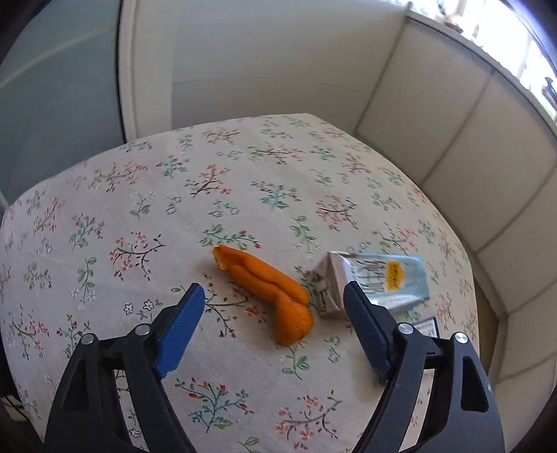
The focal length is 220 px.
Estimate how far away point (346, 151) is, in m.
0.326
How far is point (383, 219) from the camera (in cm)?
24.9
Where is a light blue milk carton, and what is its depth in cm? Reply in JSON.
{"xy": [373, 284], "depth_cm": 16.9}
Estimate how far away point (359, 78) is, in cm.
60.5
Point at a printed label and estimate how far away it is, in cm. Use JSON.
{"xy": [426, 326], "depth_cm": 15.9}
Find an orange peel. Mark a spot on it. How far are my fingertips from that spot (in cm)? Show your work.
Where the fingertips would meet: at (276, 289), depth: about 12.9 cm
Orange peel: at (268, 293), depth: about 14.9 cm
Ahead = object depth - fingertip depth = 14.9 - 12.9 = 2.0 cm
Right of the fingertips: about -0.5 cm
Down from the fingertips: about 0.8 cm
Total distance = sqrt(ahead^2 + right^2 + down^2) = sqrt(2.0^2 + (-0.5)^2 + 0.8^2) = 2.2 cm
